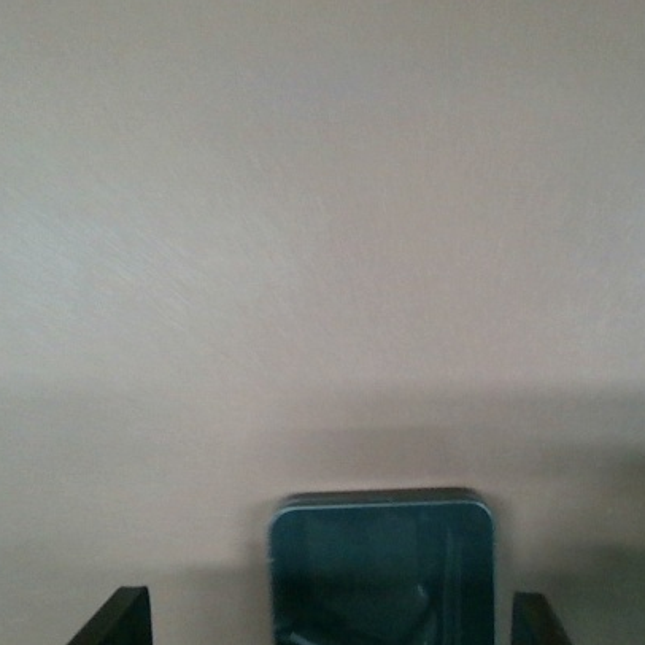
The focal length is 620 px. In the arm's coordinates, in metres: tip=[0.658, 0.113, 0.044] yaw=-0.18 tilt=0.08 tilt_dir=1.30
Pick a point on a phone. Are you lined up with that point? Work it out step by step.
Phone: at (385, 615)
Going straight down, the gripper lands at: (342, 562)
Offset right in the image ~ 0.013 m
Offset up in the image ~ -0.018 m
Image right, in the arm's axes = (cos(yaw), sin(yaw)) = (cos(-0.18), sin(-0.18)) = (0.984, -0.179)
Image up, in the arm's axes = (-sin(yaw), cos(yaw)) = (0.179, 0.984)
Move = offset right * image right + offset up * image up = 0.013 * (0.984, -0.179) + (-0.018) * (0.179, 0.984) = (0.010, -0.020) m
Goal = tip + move = (0.658, 0.113) + (0.010, -0.020) = (0.668, 0.093) m
Distance to move = sqrt(0.010**2 + (-0.020)**2) = 0.022 m
Lined up (within 0.02 m)? 0.022 >= 0.02, so no
